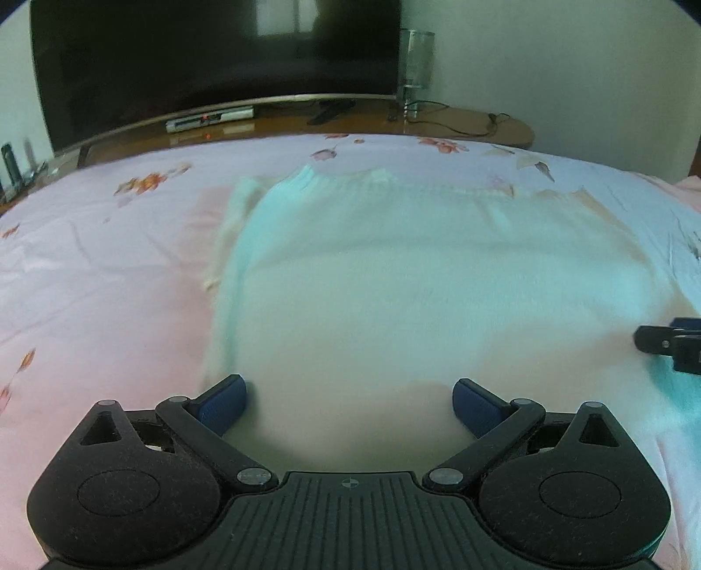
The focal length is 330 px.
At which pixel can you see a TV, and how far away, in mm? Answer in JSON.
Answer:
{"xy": [210, 57], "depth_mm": 622}

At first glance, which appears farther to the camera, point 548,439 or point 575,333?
point 575,333

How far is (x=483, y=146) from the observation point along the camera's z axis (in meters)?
0.42

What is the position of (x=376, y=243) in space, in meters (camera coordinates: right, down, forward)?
(0.017, -0.042, 0.225)

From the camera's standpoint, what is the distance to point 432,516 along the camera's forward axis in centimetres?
4.9

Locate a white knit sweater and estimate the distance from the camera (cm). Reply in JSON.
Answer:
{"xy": [394, 281], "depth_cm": 19.8}

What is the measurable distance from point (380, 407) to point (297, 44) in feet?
2.85

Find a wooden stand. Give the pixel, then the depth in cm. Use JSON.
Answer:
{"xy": [460, 125], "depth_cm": 78.1}

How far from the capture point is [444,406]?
0.14 meters

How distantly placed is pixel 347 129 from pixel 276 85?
252mm

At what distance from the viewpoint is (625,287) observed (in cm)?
20.4

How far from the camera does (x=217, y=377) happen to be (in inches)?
5.78

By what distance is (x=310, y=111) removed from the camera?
31.01 inches

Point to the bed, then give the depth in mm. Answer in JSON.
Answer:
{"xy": [100, 263], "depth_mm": 213}

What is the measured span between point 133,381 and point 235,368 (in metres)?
0.06

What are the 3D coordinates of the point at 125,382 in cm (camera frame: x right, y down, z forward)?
(-12.3, 4.2, 14.3)

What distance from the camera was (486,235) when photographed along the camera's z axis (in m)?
0.24

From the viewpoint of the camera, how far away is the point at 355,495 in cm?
5.6

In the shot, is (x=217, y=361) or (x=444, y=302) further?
(x=444, y=302)

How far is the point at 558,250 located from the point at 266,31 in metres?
0.83
